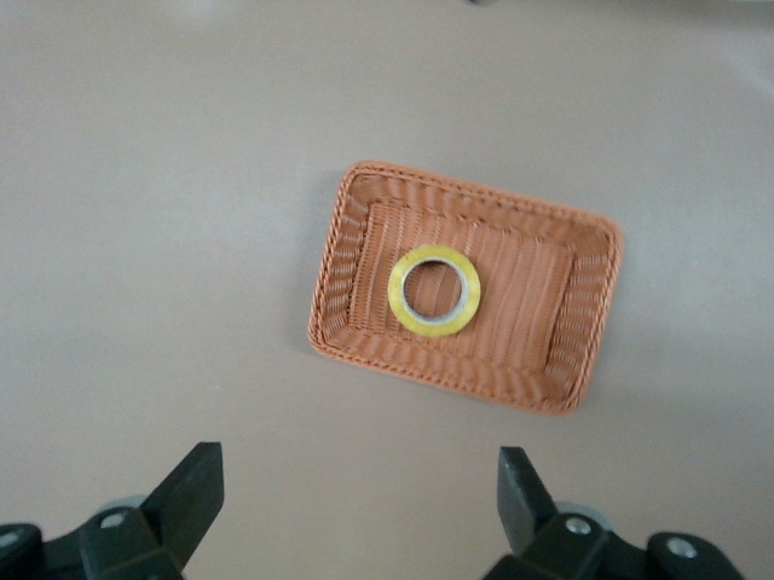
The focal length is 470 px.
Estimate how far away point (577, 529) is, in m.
0.103
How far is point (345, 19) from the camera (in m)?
0.612
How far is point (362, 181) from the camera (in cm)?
57.4
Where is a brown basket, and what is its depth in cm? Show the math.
Pixel: (547, 259)
Edges: (324, 252), (603, 322)
Size in the image = √((603 − 324)² + (322 − 252)²) = 288 px
Actual size ≈ 34.0 cm
Depth = focal length × actual size / size in the image = 470 × 34.0 / 288 = 55.5 cm
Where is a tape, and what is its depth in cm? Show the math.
Pixel: (444, 325)
Edges: (388, 291), (480, 291)
Size in the image = 480 − 388 = 92 px
Actual size ≈ 11.3 cm
Depth = focal length × actual size / size in the image = 470 × 11.3 / 92 = 57.7 cm
